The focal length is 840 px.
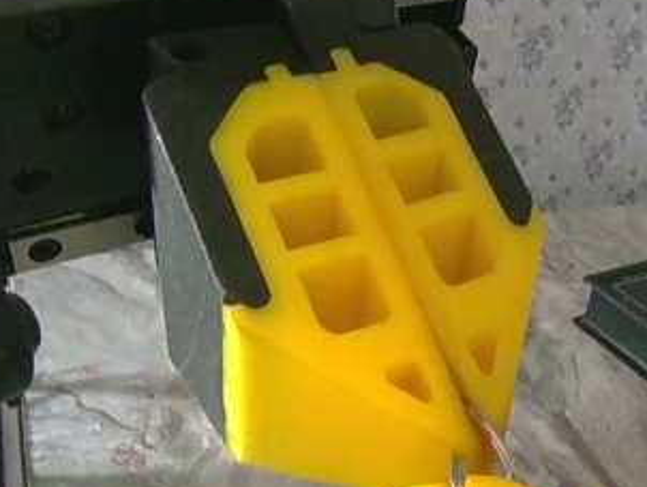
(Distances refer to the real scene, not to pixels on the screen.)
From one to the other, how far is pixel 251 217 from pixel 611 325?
22.45 inches

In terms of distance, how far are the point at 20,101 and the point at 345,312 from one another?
2.38 inches

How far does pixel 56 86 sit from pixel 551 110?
2.576ft

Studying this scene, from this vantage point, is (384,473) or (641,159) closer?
(384,473)

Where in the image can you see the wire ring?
(495, 445)

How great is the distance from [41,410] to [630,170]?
0.69 meters

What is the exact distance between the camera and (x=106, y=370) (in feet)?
1.90

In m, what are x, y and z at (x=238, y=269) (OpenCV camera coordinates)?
(-0.011, 0.003, 0.113)

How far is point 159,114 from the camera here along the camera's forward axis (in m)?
0.12

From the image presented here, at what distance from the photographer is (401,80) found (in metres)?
0.13

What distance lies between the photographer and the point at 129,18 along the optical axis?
0.434ft

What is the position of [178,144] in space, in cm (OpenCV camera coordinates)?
(-2.0, -1.4, 12.2)

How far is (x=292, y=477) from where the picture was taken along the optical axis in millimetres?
501

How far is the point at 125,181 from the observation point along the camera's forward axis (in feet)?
0.51

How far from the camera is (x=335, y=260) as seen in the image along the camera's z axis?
116mm

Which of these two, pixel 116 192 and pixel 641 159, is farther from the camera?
pixel 641 159

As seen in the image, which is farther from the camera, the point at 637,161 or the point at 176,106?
the point at 637,161

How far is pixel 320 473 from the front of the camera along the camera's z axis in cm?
12.0
